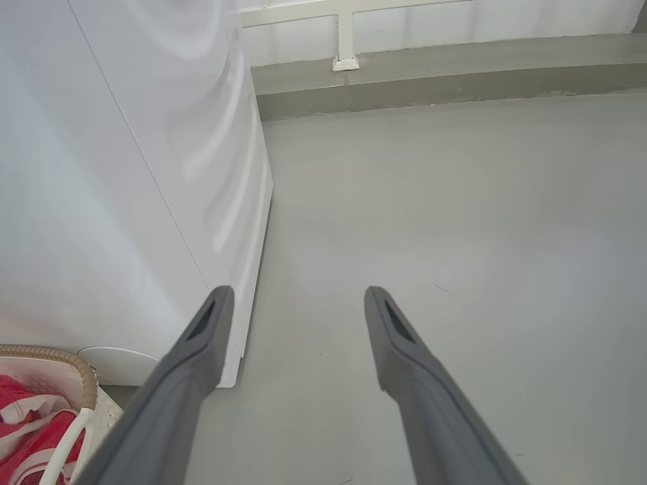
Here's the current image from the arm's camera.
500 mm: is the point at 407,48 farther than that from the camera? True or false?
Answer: True
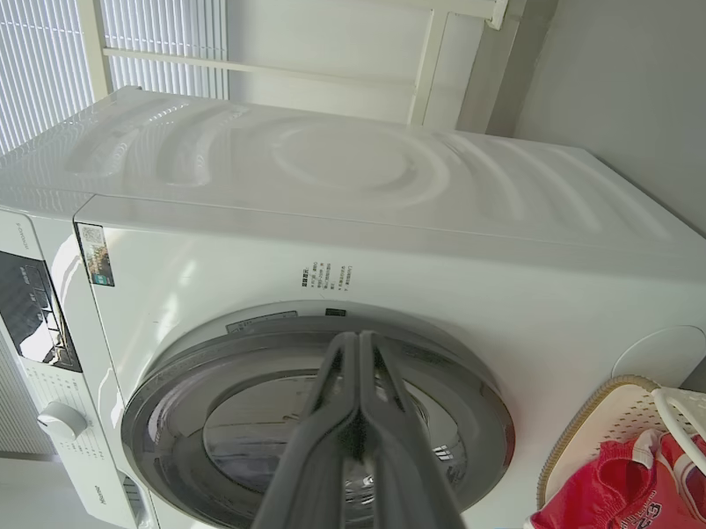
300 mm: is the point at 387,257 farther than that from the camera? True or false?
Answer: True
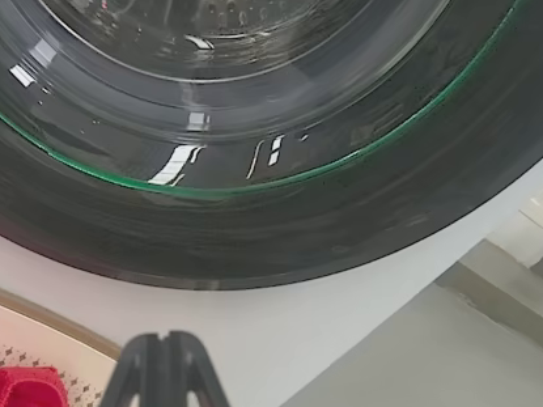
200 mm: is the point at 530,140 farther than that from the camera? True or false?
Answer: True
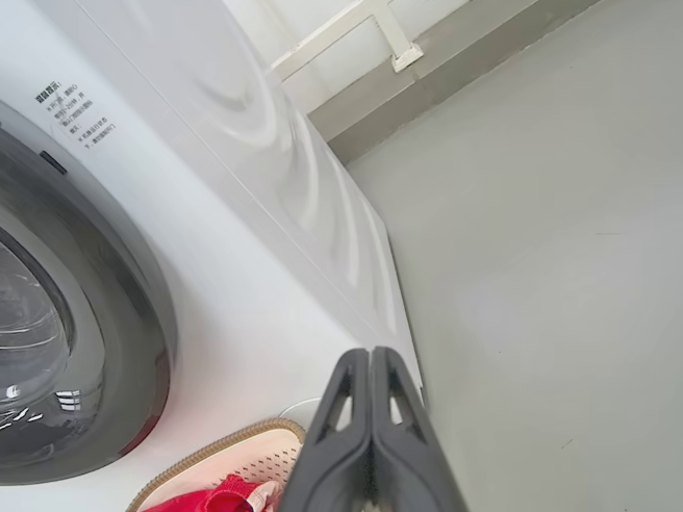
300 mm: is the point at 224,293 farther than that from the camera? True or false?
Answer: True
